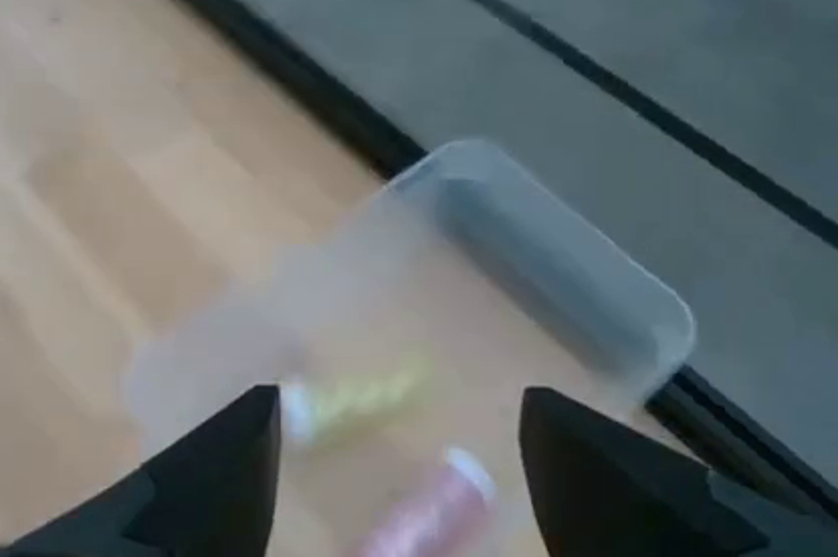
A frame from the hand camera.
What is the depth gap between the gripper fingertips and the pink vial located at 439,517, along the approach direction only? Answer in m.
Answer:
0.122 meters
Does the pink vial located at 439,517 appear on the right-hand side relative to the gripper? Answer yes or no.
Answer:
yes
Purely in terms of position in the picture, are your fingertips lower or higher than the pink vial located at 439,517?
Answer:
higher
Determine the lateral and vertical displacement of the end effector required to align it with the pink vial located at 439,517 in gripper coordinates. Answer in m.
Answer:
right: 0.030 meters / down: 0.111 meters
